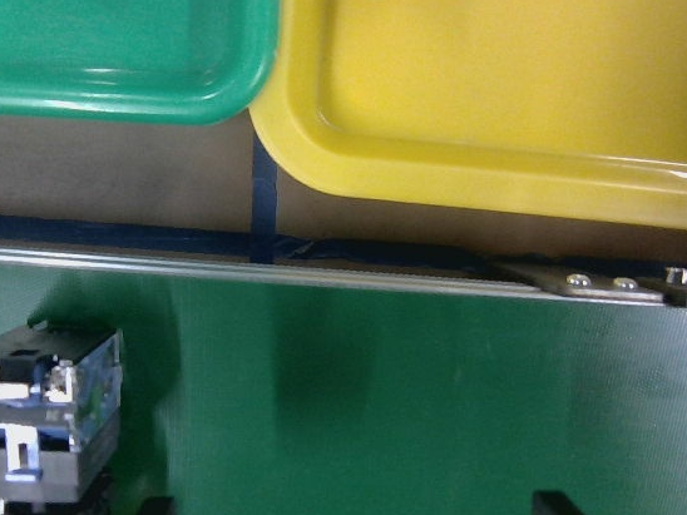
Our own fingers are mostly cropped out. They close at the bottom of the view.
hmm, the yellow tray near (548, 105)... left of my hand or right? Right.
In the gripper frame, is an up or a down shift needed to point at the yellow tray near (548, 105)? Up.
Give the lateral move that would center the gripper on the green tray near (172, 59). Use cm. Left by 6.2 cm.
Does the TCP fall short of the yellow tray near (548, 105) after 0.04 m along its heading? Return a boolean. True
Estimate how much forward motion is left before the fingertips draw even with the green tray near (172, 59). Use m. ~0.072 m.
